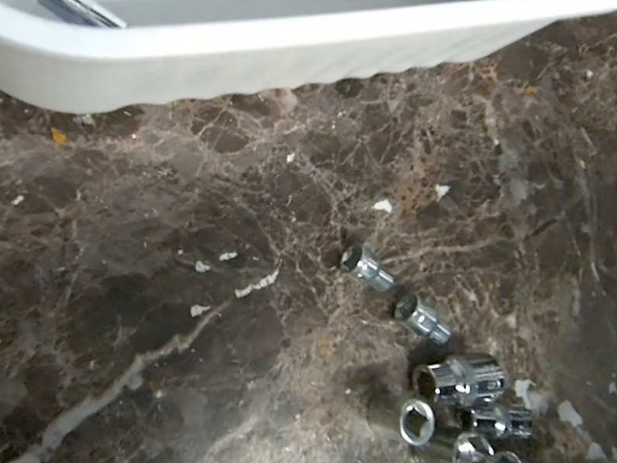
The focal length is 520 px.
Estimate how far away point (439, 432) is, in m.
0.177
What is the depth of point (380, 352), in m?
0.185
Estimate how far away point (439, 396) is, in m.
0.175
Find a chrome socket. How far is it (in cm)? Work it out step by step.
Pixel: (418, 313)
Endpoints: (397, 300), (449, 339)
Span in pixels = √((449 - 397)² + (339 - 300)²) = 65 px
Real span ≈ 2.3 cm
Depth = focal length · real span / span in pixels = 520 · 2.3 / 65 = 18.4 cm
